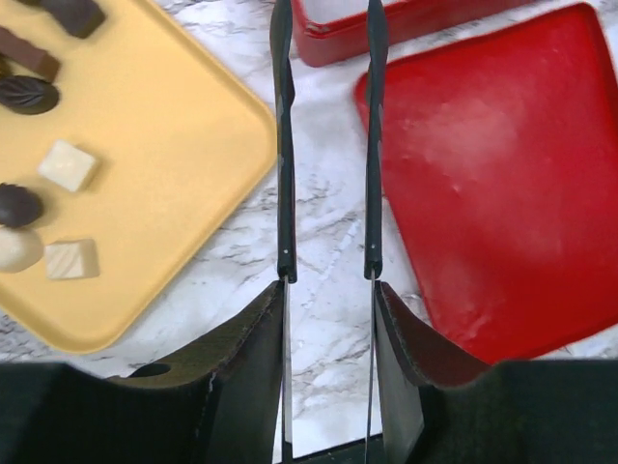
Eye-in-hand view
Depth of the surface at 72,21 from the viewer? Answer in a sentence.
It's 0.284 metres away.
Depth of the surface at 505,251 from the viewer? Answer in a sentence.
It's 0.315 metres away.
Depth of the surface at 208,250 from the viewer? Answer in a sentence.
It's 0.313 metres away.
